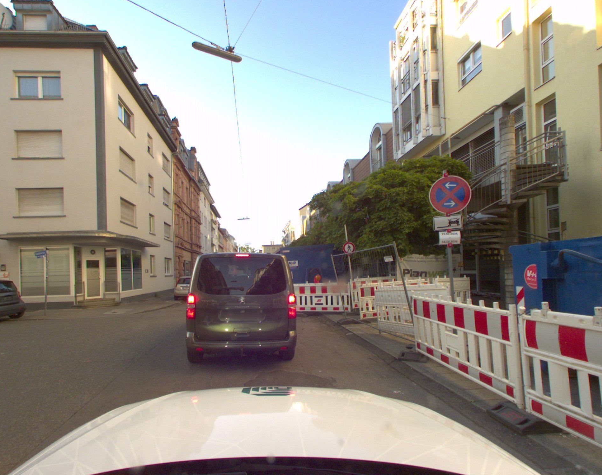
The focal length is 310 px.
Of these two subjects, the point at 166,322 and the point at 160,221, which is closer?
the point at 166,322

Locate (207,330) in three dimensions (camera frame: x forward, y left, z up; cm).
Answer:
(461, 150, -146)

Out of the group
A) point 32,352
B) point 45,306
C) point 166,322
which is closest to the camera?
point 32,352

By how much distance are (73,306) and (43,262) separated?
2469mm

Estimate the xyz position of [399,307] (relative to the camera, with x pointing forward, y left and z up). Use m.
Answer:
(6.52, -1.95, -1.44)

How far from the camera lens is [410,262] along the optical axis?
1085 cm

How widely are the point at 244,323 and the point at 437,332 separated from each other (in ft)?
9.35

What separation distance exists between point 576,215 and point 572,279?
323 inches

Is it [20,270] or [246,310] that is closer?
[246,310]

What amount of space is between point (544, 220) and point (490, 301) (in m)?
10.5

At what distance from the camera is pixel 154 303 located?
50.8 ft

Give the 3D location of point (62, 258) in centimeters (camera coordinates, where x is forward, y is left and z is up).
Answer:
(1308, 1120, -91)

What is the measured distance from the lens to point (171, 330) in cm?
759

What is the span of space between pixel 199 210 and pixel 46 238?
25.2 m

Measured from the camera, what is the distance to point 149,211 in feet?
65.8

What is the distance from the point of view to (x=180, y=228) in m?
27.9

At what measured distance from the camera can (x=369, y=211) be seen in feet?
40.8

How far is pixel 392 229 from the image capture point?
33.8ft

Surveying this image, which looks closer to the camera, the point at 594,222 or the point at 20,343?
the point at 20,343

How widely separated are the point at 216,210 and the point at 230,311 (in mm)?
50396

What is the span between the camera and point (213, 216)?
5392 centimetres

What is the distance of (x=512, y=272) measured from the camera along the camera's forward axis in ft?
16.8

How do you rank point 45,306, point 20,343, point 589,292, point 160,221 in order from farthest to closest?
point 160,221, point 45,306, point 20,343, point 589,292
